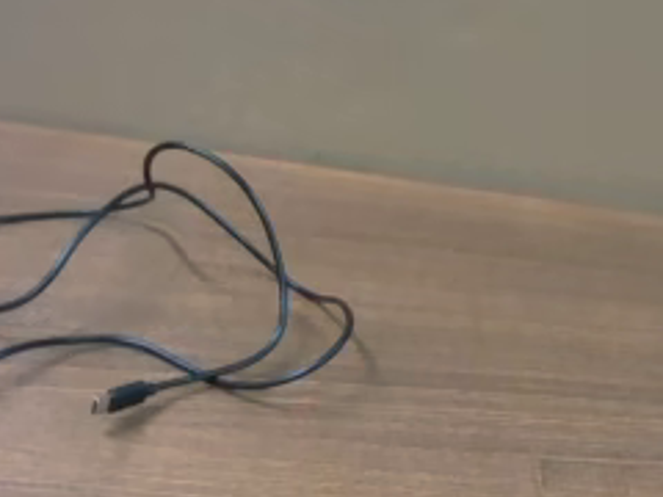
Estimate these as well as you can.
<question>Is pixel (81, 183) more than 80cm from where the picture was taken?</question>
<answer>no</answer>
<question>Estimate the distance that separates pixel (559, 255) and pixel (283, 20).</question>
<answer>around 23.3cm</answer>
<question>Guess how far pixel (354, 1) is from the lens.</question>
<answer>around 59.3cm</answer>
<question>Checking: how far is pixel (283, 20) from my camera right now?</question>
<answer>around 60.5cm</answer>
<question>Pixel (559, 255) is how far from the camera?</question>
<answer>around 55.0cm</answer>
